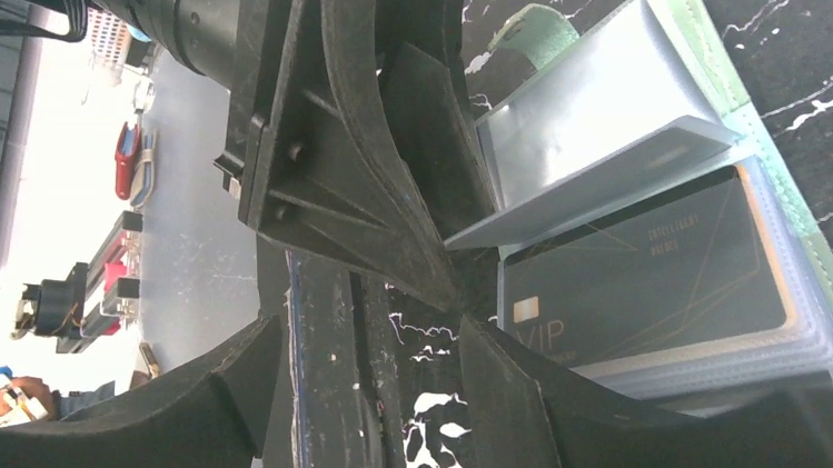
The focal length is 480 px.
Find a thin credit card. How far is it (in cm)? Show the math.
Pixel: (657, 281)
Edge pixels: (610, 215), (671, 362)
Size in the image = sqrt((671 - 610)^2 + (362 - 215)^2) = 159 px
True size ≈ 5.1 cm
Depth = focal length * true size / size in the image = 480 * 5.1 / 159 = 15.4 cm
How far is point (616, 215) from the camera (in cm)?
16.3
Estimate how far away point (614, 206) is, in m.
0.165
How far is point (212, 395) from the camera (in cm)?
9.3
